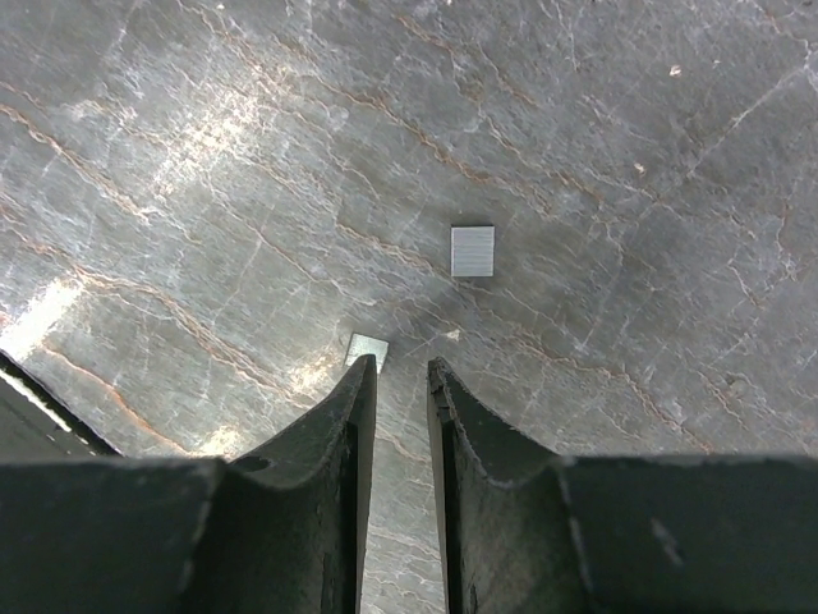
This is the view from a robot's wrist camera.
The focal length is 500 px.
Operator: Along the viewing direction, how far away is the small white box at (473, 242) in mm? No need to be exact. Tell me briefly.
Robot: Looking through the camera, the small white box at (473, 242) is about 147 mm away.
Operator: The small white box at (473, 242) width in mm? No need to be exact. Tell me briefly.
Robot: For the small white box at (473, 242), the width is 12 mm.
